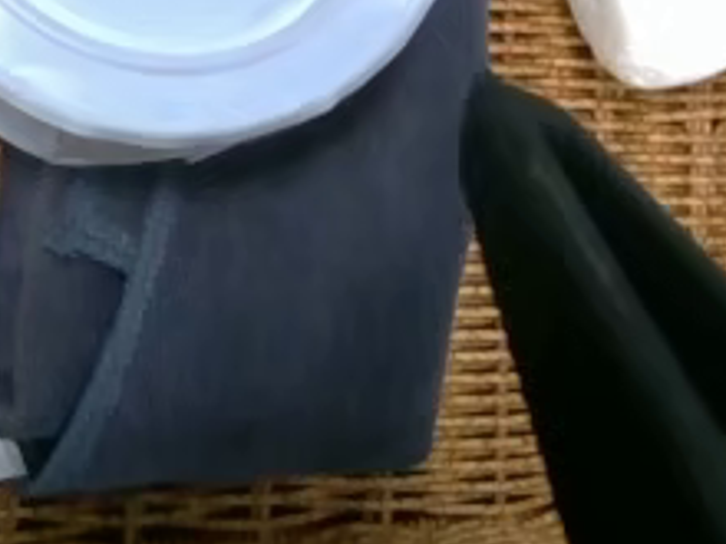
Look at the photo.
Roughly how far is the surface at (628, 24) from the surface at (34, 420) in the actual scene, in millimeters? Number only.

161

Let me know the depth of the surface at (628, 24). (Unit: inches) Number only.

10.2

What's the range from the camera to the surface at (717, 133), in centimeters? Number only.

29.6

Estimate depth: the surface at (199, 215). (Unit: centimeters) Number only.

19.7

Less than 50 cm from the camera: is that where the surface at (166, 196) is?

Yes

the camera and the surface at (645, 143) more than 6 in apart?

Yes

